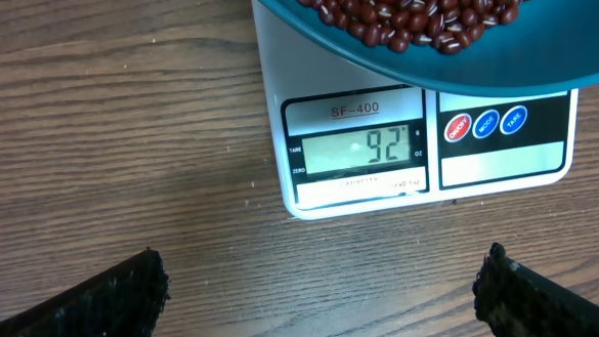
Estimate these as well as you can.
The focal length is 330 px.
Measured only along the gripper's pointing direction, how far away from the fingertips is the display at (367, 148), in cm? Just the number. 7.6
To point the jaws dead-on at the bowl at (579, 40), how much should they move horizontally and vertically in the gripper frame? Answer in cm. 7.8 right, 5.9 up
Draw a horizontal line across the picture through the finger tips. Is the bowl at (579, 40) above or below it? above
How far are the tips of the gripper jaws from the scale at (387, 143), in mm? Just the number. 83
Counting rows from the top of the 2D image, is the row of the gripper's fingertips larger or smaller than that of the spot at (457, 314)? smaller
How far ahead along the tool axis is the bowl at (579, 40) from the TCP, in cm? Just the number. 3.6
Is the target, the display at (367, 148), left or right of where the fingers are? right
